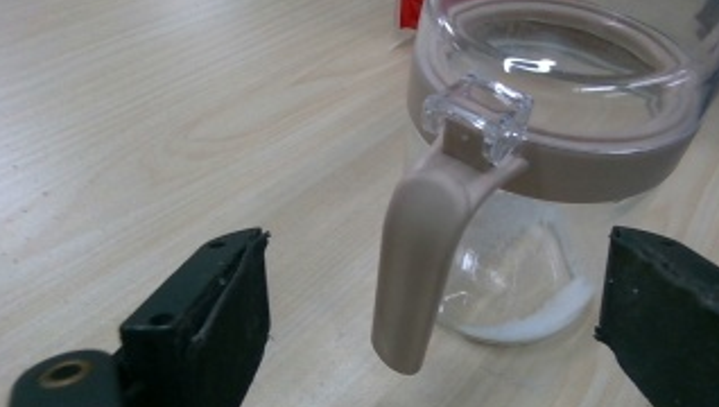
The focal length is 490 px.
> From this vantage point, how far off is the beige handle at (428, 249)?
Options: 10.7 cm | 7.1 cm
10.7 cm
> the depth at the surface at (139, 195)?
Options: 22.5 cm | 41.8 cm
22.5 cm
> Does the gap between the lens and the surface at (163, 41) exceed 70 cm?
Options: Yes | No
No
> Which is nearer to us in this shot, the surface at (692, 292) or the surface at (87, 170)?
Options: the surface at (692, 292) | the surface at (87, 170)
the surface at (692, 292)
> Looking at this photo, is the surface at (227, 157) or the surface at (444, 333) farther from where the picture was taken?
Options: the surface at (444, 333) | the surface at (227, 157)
the surface at (227, 157)
